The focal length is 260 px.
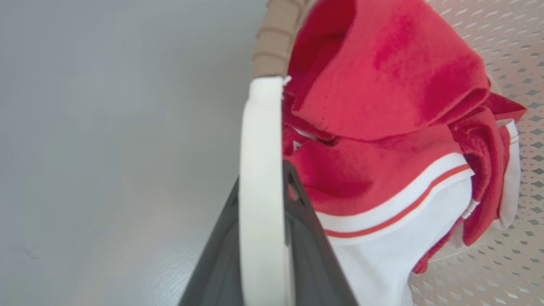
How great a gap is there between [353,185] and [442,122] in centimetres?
6.4

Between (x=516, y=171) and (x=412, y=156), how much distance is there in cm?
16.1

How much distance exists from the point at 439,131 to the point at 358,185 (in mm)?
63

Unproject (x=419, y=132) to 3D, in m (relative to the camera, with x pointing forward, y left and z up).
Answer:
(0.141, -0.079, 0.011)

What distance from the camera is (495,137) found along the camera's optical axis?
17.2 centimetres

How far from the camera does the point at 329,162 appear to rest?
0.12 m

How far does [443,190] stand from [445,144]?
0.03m

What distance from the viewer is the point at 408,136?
13.9 cm

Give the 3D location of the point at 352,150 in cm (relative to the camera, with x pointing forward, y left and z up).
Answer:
(12.1, -3.7, 0.1)

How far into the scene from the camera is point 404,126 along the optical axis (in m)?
0.13

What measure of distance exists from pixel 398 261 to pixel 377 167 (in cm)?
5.0

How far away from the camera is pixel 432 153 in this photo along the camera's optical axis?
0.14 metres

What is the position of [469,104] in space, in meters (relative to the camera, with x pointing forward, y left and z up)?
(0.134, -0.101, 0.025)

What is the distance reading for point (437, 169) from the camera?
0.14 metres

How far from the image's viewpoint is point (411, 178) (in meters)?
0.13

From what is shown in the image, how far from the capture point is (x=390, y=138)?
134 millimetres

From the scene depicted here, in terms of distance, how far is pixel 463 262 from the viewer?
0.734 feet
